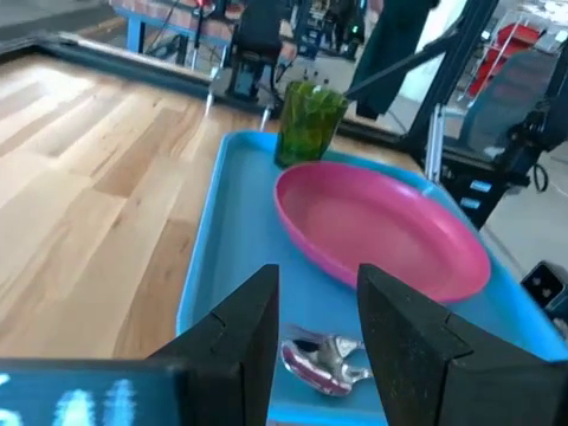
The range from the camera to the surface at [219, 26] is 1636 mm.
From the lens, the surface at [213, 95] is about 707 mm away.
For the tray at [207, 266] versus the surface at [395, 227], closer to the camera is the tray at [207, 266].
Comparing the surface at [120, 68] with the surface at [397, 323], the object at greater depth is the surface at [120, 68].
